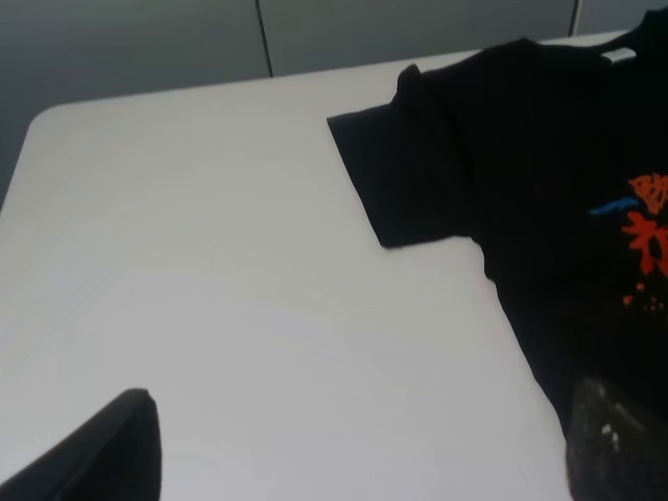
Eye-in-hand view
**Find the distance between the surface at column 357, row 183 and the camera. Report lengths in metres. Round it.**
The camera sees the surface at column 357, row 183 at a depth of 0.57 metres.

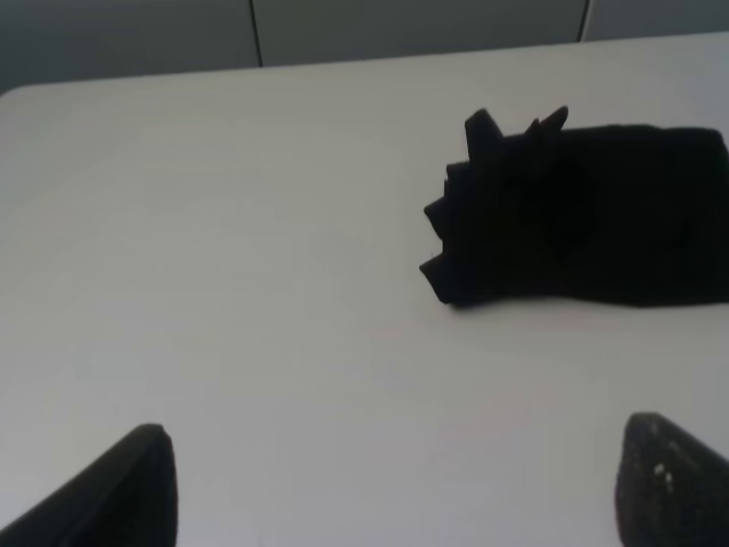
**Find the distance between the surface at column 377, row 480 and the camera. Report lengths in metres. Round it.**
The camera sees the surface at column 377, row 480 at a depth of 0.41 metres.

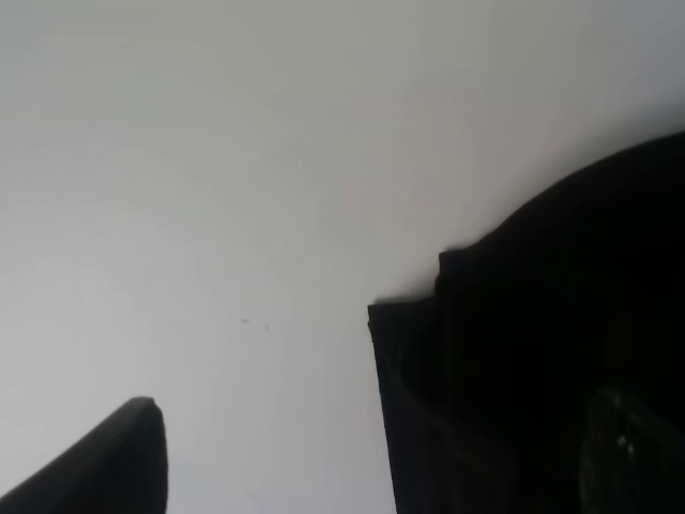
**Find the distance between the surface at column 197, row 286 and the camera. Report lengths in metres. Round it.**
The camera sees the surface at column 197, row 286 at a depth of 0.26 metres.

